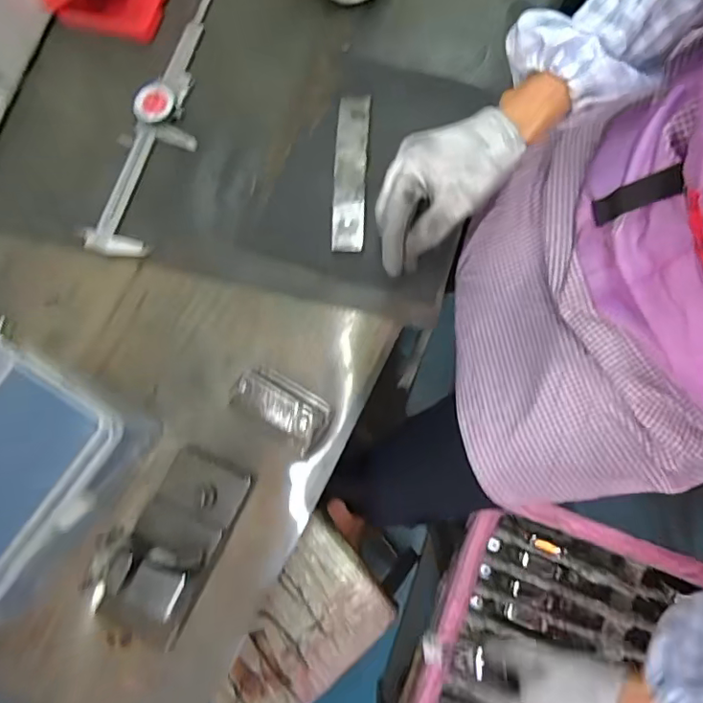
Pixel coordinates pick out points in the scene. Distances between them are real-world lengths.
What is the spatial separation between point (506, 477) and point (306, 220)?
319mm

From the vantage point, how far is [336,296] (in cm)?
46.8

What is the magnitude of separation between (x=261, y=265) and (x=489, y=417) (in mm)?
273

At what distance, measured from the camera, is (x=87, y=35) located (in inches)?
20.74

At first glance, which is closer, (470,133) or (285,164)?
(470,133)

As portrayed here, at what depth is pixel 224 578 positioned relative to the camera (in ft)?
1.43

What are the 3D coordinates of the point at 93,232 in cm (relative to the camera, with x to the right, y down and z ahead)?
(-22.6, -10.7, 49.2)

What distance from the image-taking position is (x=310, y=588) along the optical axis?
82.4 cm

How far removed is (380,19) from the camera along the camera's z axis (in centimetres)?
48.8

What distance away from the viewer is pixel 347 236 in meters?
0.44

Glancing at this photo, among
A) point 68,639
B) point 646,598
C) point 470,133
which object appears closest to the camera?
point 470,133

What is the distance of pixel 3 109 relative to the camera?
51.6 centimetres

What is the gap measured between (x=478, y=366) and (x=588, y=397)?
12.2 cm

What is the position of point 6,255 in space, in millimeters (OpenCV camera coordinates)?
(-300, -86, 496)

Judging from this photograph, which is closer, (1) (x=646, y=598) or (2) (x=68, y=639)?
(2) (x=68, y=639)

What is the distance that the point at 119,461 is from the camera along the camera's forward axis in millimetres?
441

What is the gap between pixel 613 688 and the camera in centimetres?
39.7

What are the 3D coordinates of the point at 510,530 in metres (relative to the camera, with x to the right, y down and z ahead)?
(0.201, 0.222, 0.679)

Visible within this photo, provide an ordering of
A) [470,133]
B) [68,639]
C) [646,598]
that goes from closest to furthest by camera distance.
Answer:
[470,133], [68,639], [646,598]

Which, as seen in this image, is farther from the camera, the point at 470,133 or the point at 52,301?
the point at 52,301

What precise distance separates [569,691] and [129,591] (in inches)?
12.58

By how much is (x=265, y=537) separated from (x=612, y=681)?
27.8 centimetres
